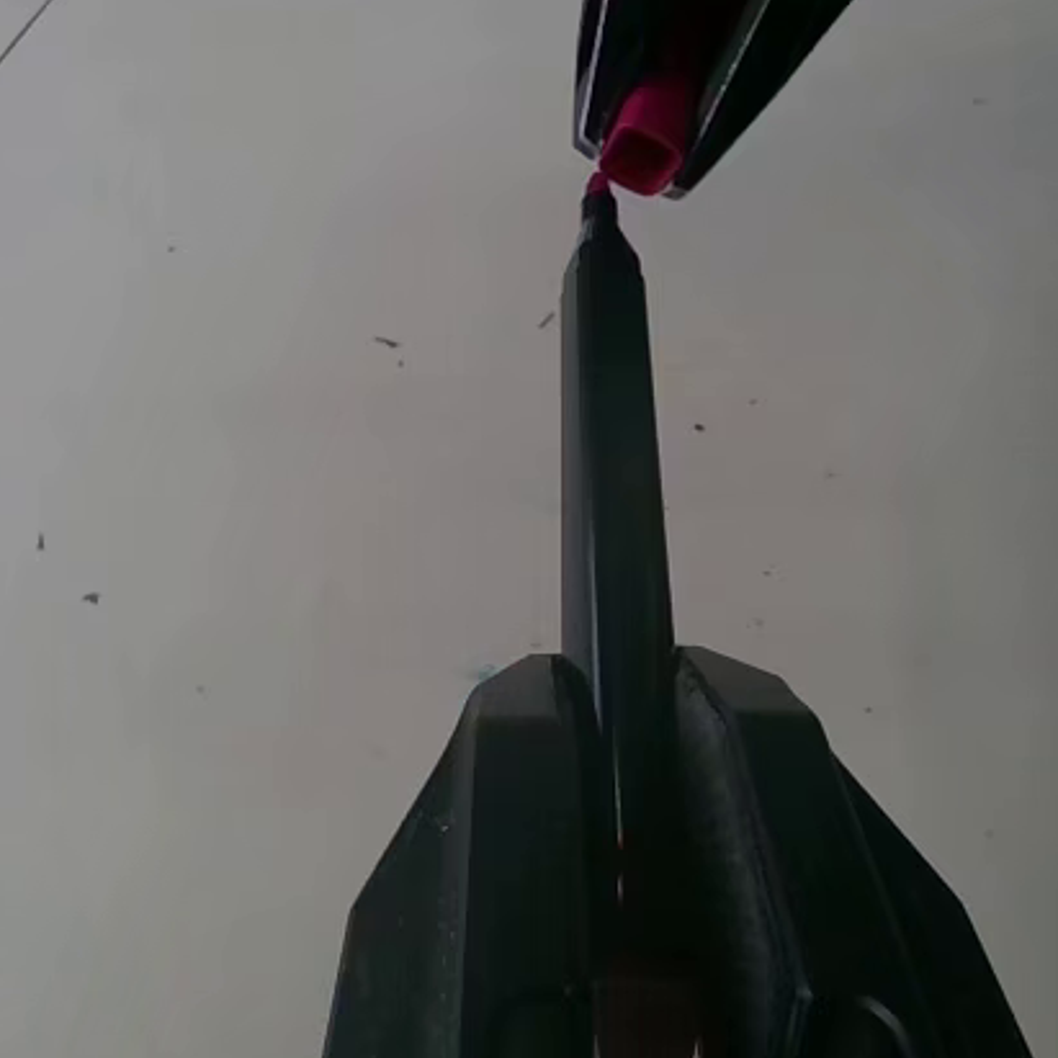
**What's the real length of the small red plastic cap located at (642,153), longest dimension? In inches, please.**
0.5in

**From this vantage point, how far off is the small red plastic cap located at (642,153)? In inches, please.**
4.4in

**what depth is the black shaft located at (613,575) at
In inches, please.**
3.7in

